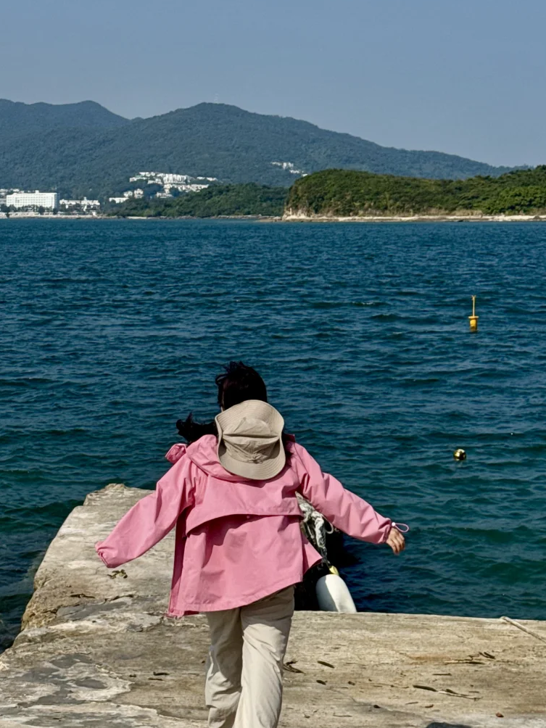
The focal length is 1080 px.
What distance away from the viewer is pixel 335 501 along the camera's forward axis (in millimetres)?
4561

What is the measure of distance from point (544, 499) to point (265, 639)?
388 inches

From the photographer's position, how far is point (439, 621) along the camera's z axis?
7965mm

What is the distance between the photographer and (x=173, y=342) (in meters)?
28.6

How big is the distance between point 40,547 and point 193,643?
5020 mm

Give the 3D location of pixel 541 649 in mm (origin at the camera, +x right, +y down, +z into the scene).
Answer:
(1828, 1945, 7438)

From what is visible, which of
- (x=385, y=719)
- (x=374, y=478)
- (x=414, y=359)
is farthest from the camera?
(x=414, y=359)

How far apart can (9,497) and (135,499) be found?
3.07m

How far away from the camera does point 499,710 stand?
6.16 m

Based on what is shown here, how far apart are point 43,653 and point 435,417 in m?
12.4

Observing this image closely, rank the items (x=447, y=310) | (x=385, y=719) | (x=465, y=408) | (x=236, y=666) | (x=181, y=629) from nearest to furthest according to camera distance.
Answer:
(x=236, y=666) < (x=385, y=719) < (x=181, y=629) < (x=465, y=408) < (x=447, y=310)

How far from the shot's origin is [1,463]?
15277 millimetres

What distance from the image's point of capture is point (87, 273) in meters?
59.2

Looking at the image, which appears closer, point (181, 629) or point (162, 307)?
point (181, 629)

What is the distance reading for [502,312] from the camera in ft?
120

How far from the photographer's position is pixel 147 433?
678 inches

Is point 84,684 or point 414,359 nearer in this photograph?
point 84,684

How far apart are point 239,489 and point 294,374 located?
18596mm

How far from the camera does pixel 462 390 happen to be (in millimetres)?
21137

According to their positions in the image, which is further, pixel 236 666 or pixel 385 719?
pixel 385 719

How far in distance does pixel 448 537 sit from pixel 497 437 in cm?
495

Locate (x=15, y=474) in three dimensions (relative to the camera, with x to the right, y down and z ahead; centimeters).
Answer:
(-354, 152, 1473)

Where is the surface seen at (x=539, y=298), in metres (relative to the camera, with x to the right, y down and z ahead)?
(10.29, -2.54, 41.92)
